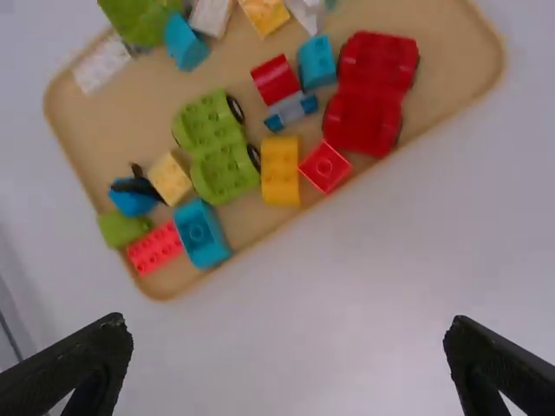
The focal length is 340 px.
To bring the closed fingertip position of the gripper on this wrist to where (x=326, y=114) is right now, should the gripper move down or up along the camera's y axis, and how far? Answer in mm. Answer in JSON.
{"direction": "up", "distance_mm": 111}

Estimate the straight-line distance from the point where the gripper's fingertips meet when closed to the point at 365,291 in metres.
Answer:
0.21

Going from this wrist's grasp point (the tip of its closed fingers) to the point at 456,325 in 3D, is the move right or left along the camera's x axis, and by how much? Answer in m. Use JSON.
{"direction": "right", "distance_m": 0.046}

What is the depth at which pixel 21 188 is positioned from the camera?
375 millimetres

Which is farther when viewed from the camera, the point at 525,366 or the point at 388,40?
the point at 388,40

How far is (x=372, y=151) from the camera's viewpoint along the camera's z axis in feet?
0.88

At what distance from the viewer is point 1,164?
1.252 feet

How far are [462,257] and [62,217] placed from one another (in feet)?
1.30

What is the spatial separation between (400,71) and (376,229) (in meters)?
0.13

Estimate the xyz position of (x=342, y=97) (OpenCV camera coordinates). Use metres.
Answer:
(0.045, -0.090, 0.268)

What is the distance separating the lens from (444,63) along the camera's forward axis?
27.3 cm

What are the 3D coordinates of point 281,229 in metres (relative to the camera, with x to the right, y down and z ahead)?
(-0.003, 0.016, 0.300)

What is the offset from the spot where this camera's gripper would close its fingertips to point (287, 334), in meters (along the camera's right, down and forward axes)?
(0.002, 0.077, 0.212)

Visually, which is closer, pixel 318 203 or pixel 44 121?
pixel 318 203

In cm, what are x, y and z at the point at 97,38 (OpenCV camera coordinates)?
(-19.1, -17.7, 34.2)

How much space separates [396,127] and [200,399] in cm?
30.6

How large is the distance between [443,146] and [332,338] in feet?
0.62

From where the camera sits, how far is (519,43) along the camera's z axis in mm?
263

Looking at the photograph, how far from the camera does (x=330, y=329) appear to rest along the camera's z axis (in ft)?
0.98

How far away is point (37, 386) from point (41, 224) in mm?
379

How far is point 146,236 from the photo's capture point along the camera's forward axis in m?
0.33

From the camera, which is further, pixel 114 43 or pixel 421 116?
pixel 114 43

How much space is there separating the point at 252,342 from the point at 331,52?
261mm

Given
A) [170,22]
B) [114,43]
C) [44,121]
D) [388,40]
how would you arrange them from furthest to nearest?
[44,121] → [114,43] → [170,22] → [388,40]

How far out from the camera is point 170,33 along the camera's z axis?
0.30 meters

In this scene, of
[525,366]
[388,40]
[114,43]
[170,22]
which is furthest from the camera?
[114,43]

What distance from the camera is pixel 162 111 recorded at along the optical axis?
1.092 ft
